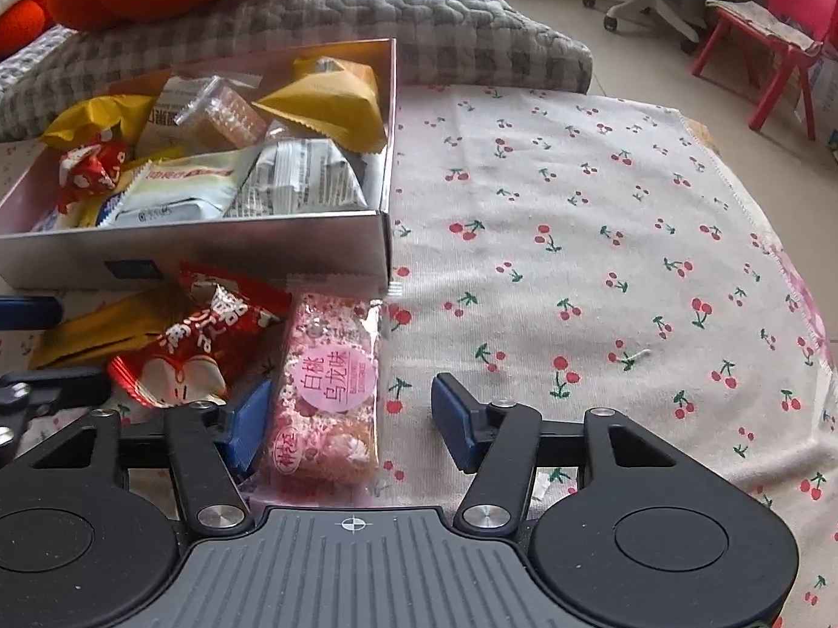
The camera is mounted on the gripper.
1. Which way do you tap the pink snack bar near x=331, y=383, right or left in this view, to close the gap between it and the red packet near x=195, y=341?
left
2. If the red packet near x=195, y=341 and the pink snack bar near x=331, y=383 got mixed up and traded places, where would the pink snack bar near x=331, y=383 sit relative to the red packet near x=195, y=341 afterward, left or right?
left
